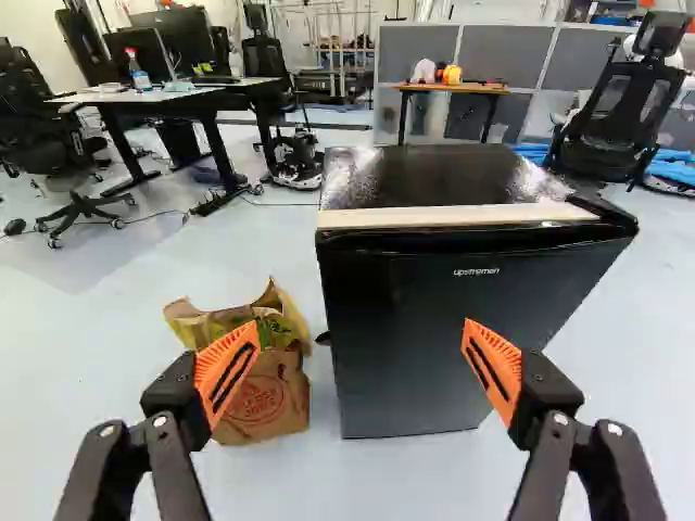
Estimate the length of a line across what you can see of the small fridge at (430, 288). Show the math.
Actual size ~ 44.5 cm
Opposite edges: (324, 294), (597, 281)
Size in pixels = sqrt((597 - 324)**2 + (294 - 281)**2) = 273 px
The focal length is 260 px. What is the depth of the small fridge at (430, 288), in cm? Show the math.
Depth = focal length * actual size / size in pixels = 260 * 44.5 / 273 = 42.4 cm
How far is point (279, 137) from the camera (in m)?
2.503
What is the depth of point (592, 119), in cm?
149.5
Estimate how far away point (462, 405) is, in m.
0.726
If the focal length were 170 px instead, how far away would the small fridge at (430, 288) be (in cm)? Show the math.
Depth = focal length * actual size / size in pixels = 170 * 44.5 / 273 = 27.7 cm
